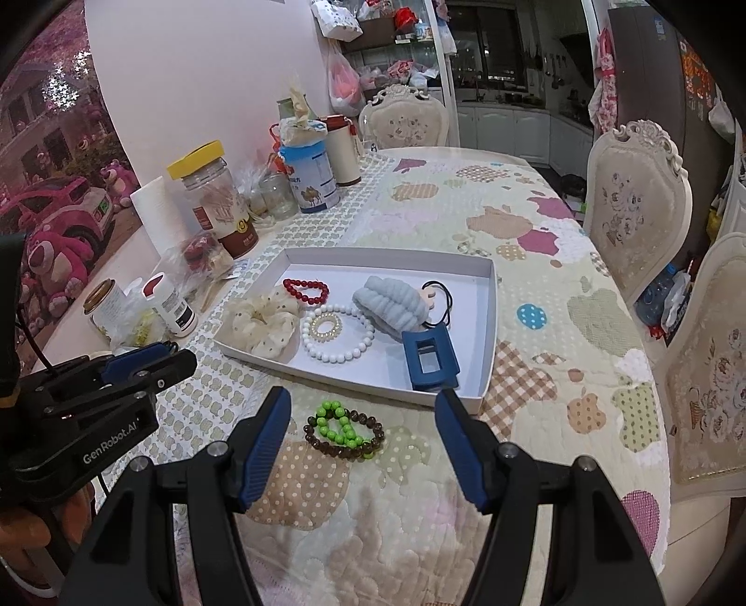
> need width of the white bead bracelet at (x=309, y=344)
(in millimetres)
93
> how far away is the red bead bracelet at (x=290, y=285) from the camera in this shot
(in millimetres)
386
